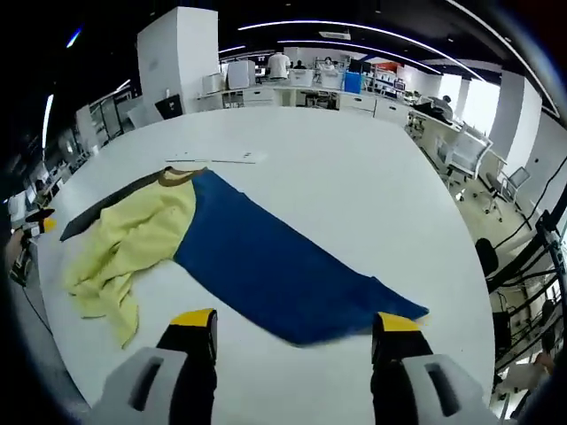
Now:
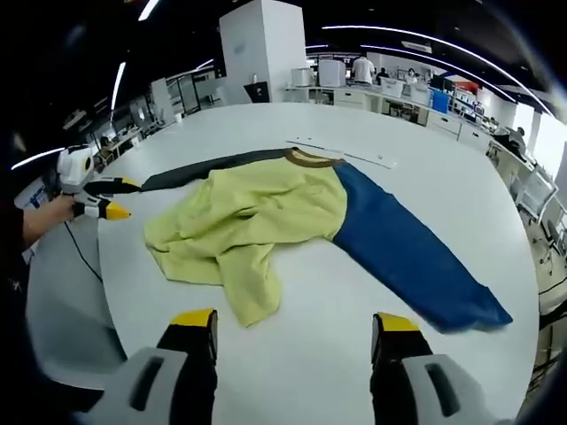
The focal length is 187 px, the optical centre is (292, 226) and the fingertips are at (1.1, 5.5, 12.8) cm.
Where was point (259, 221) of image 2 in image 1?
[120, 254]
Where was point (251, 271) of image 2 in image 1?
[115, 300]
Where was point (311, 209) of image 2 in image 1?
[159, 232]
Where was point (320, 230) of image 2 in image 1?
[162, 252]
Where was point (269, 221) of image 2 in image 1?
[126, 252]
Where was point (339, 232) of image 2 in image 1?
[178, 250]
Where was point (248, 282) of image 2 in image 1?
[114, 311]
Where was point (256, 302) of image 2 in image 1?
[123, 326]
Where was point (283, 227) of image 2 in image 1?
[134, 256]
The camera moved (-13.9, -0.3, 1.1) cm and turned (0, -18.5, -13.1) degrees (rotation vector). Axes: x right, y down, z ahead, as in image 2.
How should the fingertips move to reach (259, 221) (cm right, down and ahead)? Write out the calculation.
Match in image 1: (120, 254)
Lens distortion: too large to triangulate
Depth: about 23.4 cm
Right of the camera: about -4.3 cm
Down from the camera: about -0.6 cm
Offset = (right, down, depth) - fingertips = (-4.3, -0.6, 23.4) - (1.1, 5.5, 12.8) = (-5.4, -6.1, 10.6) cm
Between the fingers? no
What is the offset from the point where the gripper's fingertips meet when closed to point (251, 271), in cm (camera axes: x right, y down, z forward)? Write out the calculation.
Match in image 1: (115, 300)
Lens distortion: too large to triangulate
Depth: about 19.5 cm
Right of the camera: about -4.5 cm
Down from the camera: about 4.8 cm
Offset = (right, down, depth) - fingertips = (-4.5, 4.8, 19.5) - (1.1, 5.5, 12.8) = (-5.6, -0.7, 6.7) cm
Between the fingers? no
